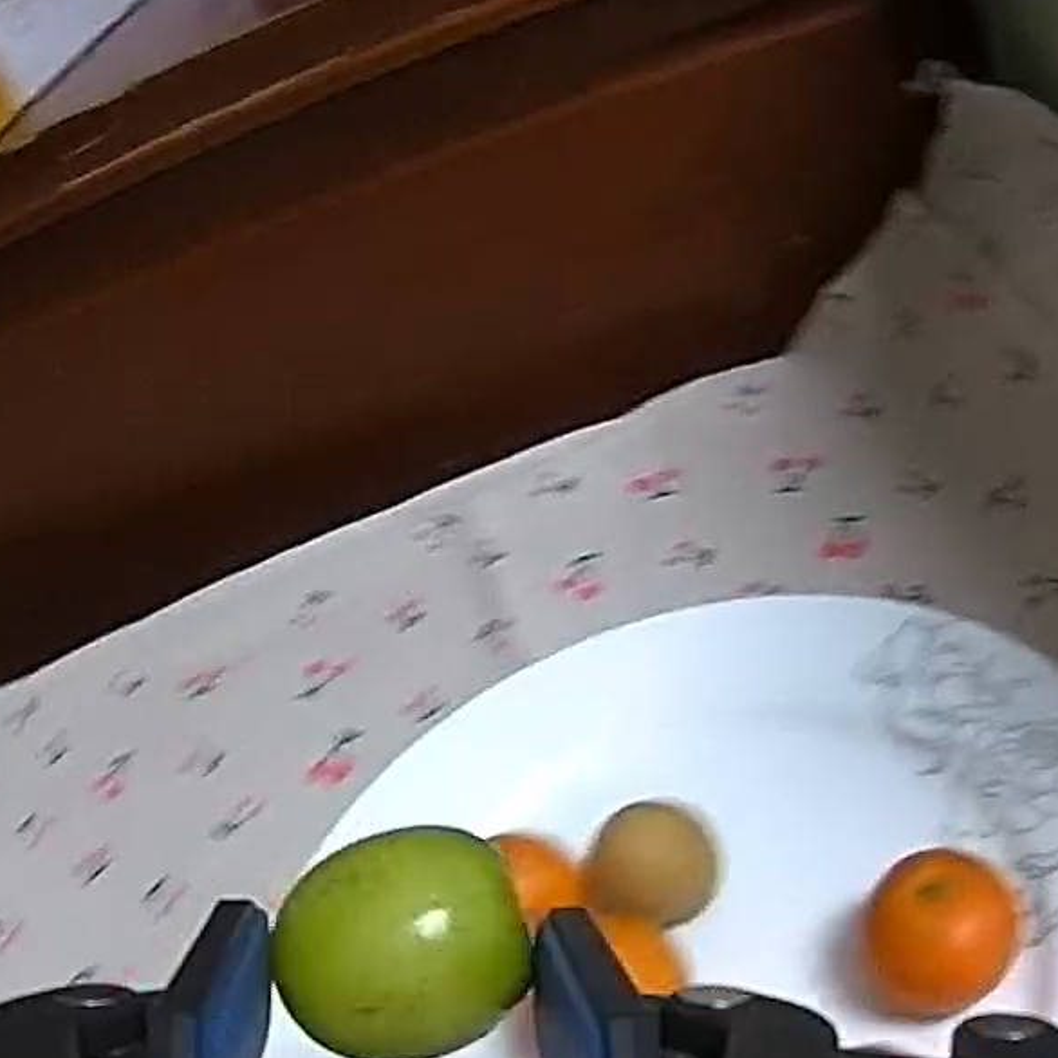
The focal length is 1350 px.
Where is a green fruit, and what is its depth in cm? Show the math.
Position in the image: (398, 950)
Opposite edges: (362, 842), (434, 1057)
Apparent span = sqrt((434 - 362)^2 + (1057 - 842)^2) = 227 px
Actual span: about 2.5 cm
Depth = focal length * actual span / apparent span = 1350 * 2.5 / 227 = 14.9 cm
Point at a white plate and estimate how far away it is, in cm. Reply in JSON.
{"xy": [840, 739], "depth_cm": 30.0}
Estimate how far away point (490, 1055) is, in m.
0.279
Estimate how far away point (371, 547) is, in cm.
43.9
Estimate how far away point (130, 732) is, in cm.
42.1
